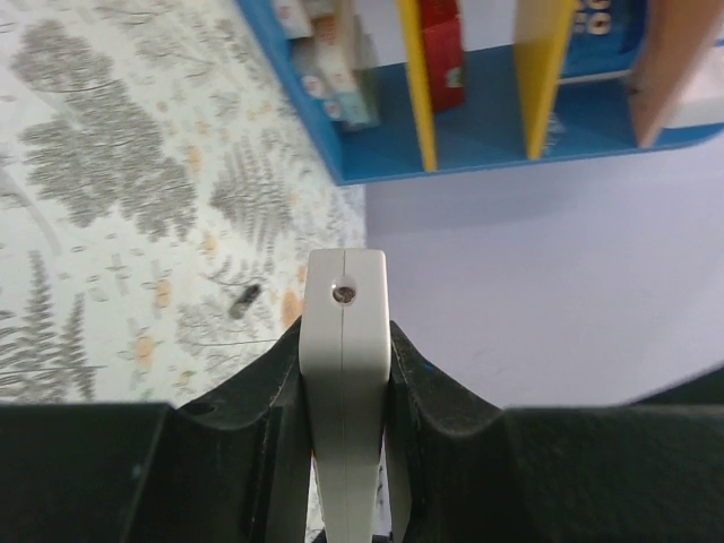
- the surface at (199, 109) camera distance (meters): 0.305
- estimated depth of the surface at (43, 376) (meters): 0.179
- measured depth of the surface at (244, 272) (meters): 0.357
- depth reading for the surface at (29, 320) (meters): 0.175
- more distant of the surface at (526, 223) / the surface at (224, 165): surface at (526, 223)
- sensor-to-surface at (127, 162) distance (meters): 0.234
